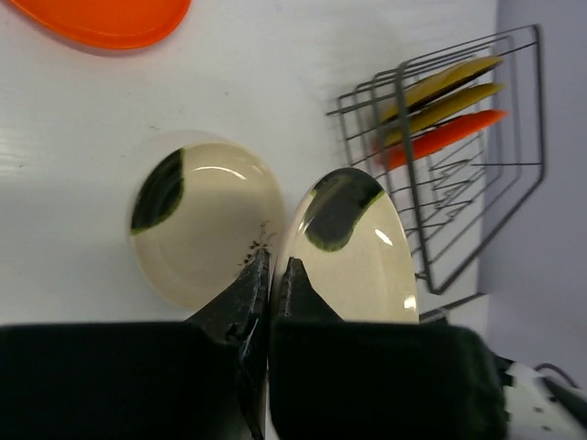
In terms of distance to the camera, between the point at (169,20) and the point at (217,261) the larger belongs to the point at (217,261).
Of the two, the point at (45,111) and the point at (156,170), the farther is the point at (156,170).
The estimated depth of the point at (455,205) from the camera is 64.7 centimetres.
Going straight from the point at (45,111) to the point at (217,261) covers 17.2 centimetres.
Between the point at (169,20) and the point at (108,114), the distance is 8.8 centimetres.
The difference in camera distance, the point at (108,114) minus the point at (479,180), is -43.7 centimetres.
